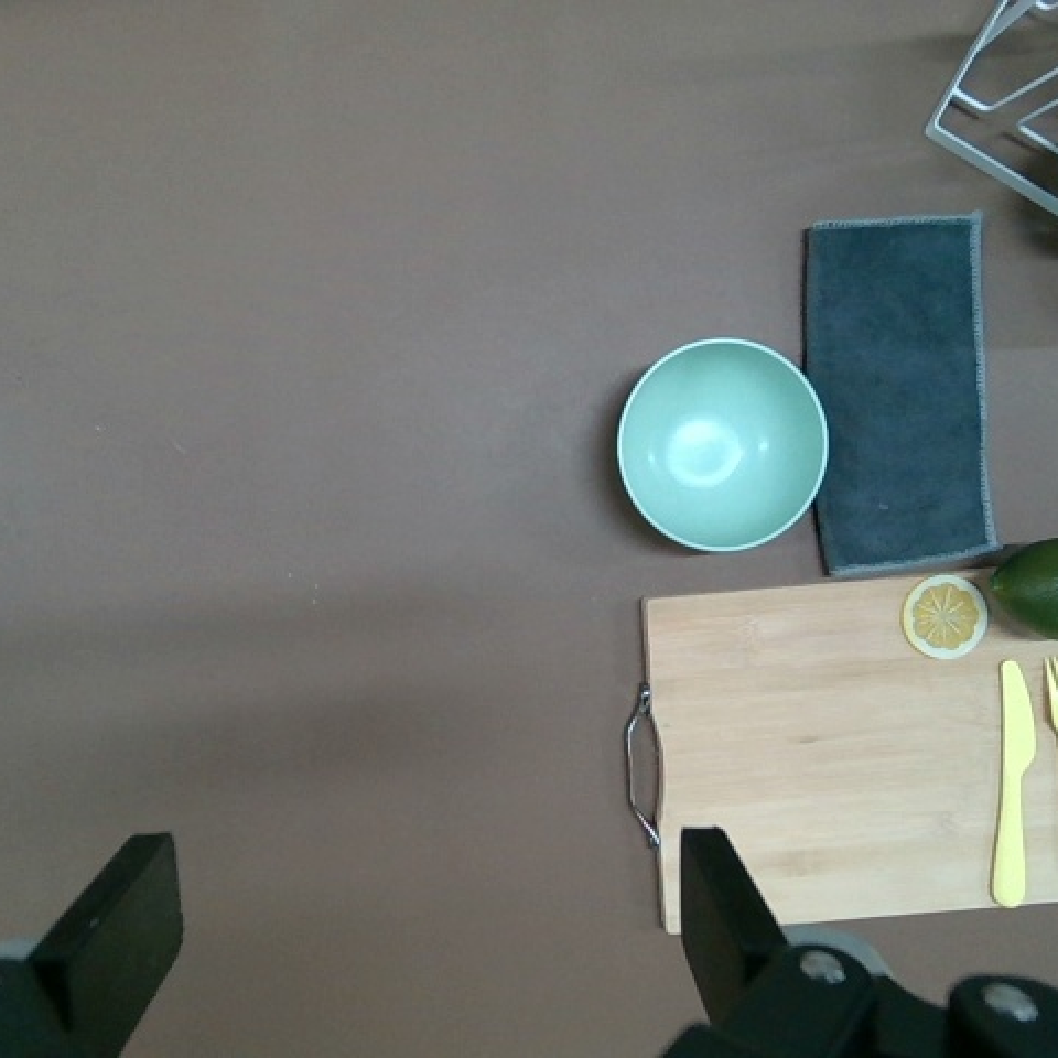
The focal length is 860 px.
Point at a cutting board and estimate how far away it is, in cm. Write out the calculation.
Position in the image: (843, 750)
Edges: (877, 581), (899, 913)
Size in pixels = sqrt((899 - 877)^2 + (913 - 581)^2) = 333 px
True size: about 23.2 cm
Depth = focal length * true size / size in pixels = 860 * 23.2 / 333 = 59.9 cm
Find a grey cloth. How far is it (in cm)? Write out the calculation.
Position in the image: (891, 285)
Edges: (888, 218), (907, 568)
Size in pixels = sqrt((907 - 888)^2 + (568 - 218)^2) = 351 px
True size: about 24.0 cm
Depth = focal length * true size / size in pixels = 860 * 24.0 / 351 = 58.8 cm
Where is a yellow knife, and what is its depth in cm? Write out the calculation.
Position in the image: (1019, 728)
Edges: (1009, 907), (1020, 667)
Size in pixels = sqrt((1020 - 1009)^2 + (907 - 667)^2) = 240 px
True size: about 16.8 cm
Depth = focal length * true size / size in pixels = 860 * 16.8 / 240 = 60.2 cm
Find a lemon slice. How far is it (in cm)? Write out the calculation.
Position in the image: (946, 611)
Edges: (902, 617), (986, 617)
Size in pixels = 986 - 902 = 84 px
True size: about 5.8 cm
Depth = focal length * true size / size in pixels = 860 * 5.8 / 84 = 59.4 cm
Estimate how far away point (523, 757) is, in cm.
59.1
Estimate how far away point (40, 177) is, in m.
0.568
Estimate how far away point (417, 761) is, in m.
0.590
